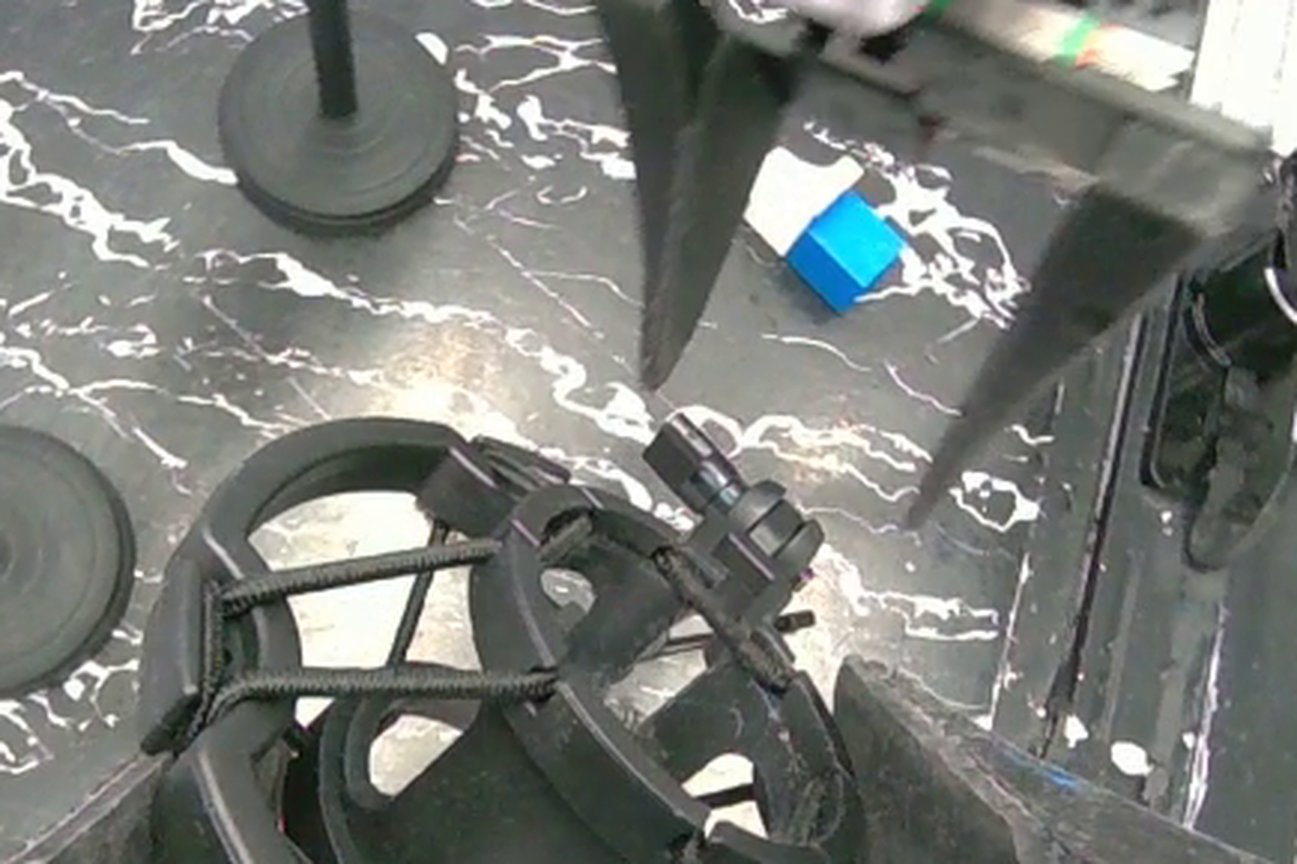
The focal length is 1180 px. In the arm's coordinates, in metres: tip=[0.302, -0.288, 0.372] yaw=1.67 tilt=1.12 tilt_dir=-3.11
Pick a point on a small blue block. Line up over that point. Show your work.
Small blue block: pixel (847, 249)
Spot straight below the gripper: (560, 684)
Gap right in the image ≈ 0.168 m
Gap up in the image ≈ 0.241 m
Image right, in the arm's axes = (cos(yaw), sin(yaw)) = (cos(1.67), sin(1.67)) = (-0.099, 0.995)
Image up, in the arm's axes = (-sin(yaw), cos(yaw)) = (-0.995, -0.099)
Move = gap right * image right + gap up * image up = 0.168 * (-0.099, 0.995) + 0.241 * (-0.995, -0.099) = (-0.256, 0.143) m
Target = tip + move = (0.302, -0.288) + (-0.256, 0.143) = (0.046, -0.145) m
Distance to move = sqrt((-0.256)^2 + 0.143^2) = 0.293 m
Lined up already (within 0.02 m)? 0.293 >= 0.02, so no
